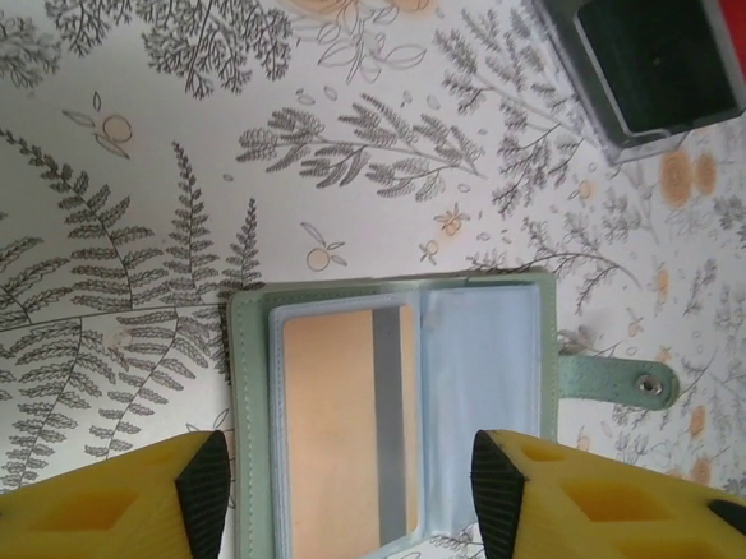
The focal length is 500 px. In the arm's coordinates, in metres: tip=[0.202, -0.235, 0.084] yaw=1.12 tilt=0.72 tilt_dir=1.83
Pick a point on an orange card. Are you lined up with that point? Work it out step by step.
Orange card: at (331, 438)
Spot straight below the gripper: (220, 383)
Error right in the image: about 0.034 m
Error up in the image: about -0.022 m
Image right, in the arm's axes = (cos(yaw), sin(yaw)) = (cos(1.12), sin(1.12)) = (0.436, 0.900)
Image up, in the arm's axes = (-sin(yaw), cos(yaw)) = (-0.900, 0.436)
Move = error right * image right + error up * image up = 0.034 * (0.436, 0.900) + (-0.022) * (-0.900, 0.436) = (0.035, 0.021) m
Target = tip + move = (0.202, -0.235) + (0.035, 0.021) = (0.237, -0.214) m
Distance to move = sqrt(0.035^2 + 0.021^2) = 0.041 m
Lined up (within 0.02 m)? 0.041 >= 0.02, so no
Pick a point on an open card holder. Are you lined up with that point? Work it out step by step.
Open card holder: at (478, 387)
Spot straight below the gripper: (220, 383)
Error right in the image: about 0.106 m
Error up in the image: about -0.015 m
Image right, in the arm's axes = (cos(yaw), sin(yaw)) = (cos(1.12), sin(1.12)) = (0.436, 0.900)
Image up, in the arm's axes = (-sin(yaw), cos(yaw)) = (-0.900, 0.436)
Move = error right * image right + error up * image up = 0.106 * (0.436, 0.900) + (-0.015) * (-0.900, 0.436) = (0.060, 0.089) m
Target = tip + move = (0.202, -0.235) + (0.060, 0.089) = (0.262, -0.146) m
Distance to move = sqrt(0.060^2 + 0.089^2) = 0.107 m
Lined up (within 0.02 m)? 0.107 >= 0.02, so no
